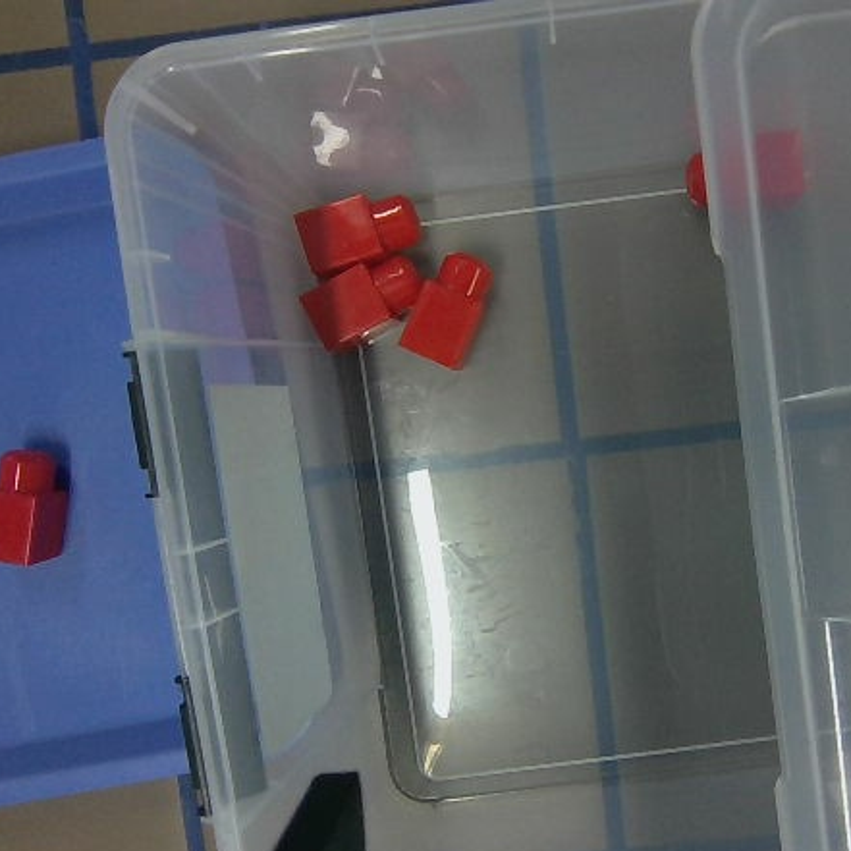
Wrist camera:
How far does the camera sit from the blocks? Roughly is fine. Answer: 45cm
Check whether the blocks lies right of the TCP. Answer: no
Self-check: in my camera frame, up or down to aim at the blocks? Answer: up
